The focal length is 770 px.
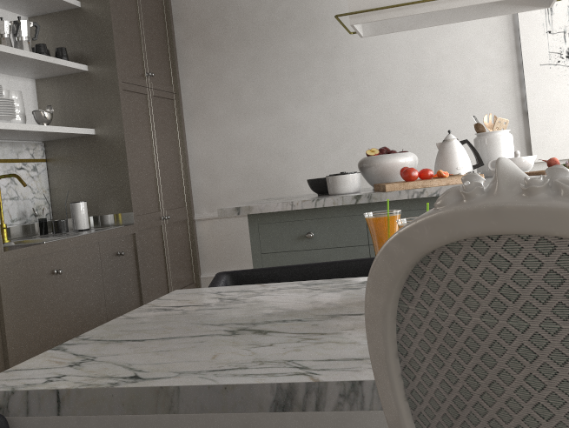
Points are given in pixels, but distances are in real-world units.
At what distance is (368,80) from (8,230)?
97.9 inches

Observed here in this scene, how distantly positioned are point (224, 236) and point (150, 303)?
3662 millimetres

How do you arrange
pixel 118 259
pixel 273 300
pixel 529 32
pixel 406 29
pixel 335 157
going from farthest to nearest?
pixel 335 157 > pixel 529 32 > pixel 118 259 > pixel 406 29 > pixel 273 300

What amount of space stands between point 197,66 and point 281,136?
78 centimetres

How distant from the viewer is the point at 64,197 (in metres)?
4.49

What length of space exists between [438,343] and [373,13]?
311cm

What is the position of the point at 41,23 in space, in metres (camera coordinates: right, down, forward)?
(-1.44, -1.13, 4.44)

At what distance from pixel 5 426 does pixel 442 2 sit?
9.51ft

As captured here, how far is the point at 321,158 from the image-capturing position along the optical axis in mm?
5204

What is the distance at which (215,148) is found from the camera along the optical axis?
17.6ft

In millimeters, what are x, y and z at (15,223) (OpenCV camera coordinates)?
(-1472, 51, 4120)

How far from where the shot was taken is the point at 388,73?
506cm

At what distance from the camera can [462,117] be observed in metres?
4.99

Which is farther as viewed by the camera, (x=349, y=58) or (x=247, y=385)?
(x=349, y=58)

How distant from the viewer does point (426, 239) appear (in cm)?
52

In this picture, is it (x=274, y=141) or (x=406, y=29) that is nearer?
(x=406, y=29)

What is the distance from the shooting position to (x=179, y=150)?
532 cm

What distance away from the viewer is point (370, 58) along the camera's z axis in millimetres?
5084

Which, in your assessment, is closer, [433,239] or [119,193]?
[433,239]

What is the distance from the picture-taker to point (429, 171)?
328 cm

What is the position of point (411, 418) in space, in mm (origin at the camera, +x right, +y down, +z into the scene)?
(103, 167, 646)

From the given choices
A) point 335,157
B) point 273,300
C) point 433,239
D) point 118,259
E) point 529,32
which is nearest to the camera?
point 433,239

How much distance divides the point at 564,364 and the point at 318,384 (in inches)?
19.4
